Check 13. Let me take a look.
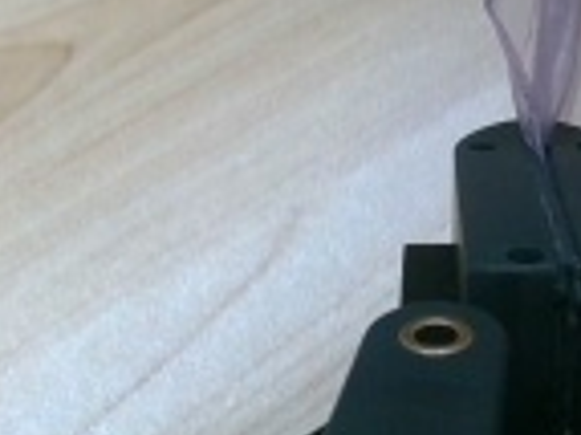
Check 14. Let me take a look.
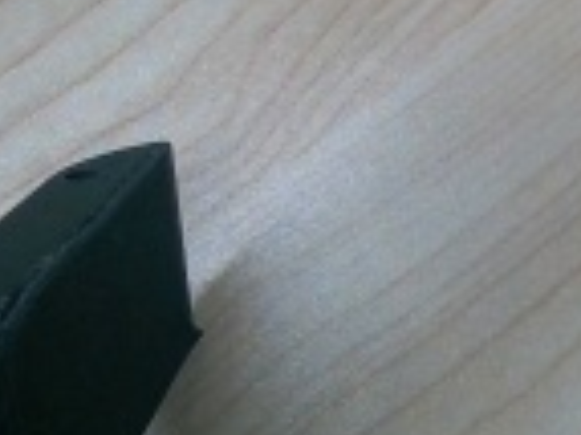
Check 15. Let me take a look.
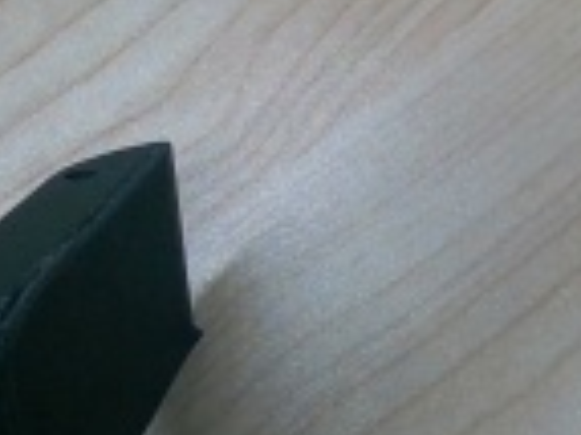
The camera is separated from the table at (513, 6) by 11.8 cm.
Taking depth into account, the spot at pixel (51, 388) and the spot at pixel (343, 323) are 4.0 cm apart.
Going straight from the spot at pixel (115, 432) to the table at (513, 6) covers 7.5 cm.
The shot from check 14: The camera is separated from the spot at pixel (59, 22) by 12.9 cm.
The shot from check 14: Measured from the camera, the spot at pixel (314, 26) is 12.3 cm away.
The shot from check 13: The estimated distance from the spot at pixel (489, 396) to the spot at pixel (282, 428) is 9.2 cm.
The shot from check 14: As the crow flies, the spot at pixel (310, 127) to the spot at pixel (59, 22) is 4.0 cm.
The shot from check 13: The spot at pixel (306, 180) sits 17.8 cm from the camera.
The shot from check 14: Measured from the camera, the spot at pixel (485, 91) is 11.4 cm away.
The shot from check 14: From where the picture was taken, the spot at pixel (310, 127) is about 11.6 cm away.
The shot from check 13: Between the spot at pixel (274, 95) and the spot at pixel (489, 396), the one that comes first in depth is the spot at pixel (489, 396).
